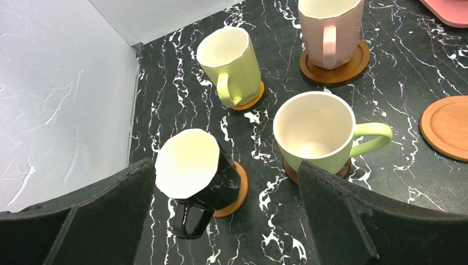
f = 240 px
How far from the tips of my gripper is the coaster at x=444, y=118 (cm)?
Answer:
31.2 cm
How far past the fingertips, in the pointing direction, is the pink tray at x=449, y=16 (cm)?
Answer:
28.5 cm
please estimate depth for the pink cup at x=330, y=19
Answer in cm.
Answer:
29.5 cm
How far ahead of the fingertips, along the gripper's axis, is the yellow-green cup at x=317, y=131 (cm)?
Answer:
11.5 cm
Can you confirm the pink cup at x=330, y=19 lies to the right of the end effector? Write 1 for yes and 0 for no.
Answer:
1
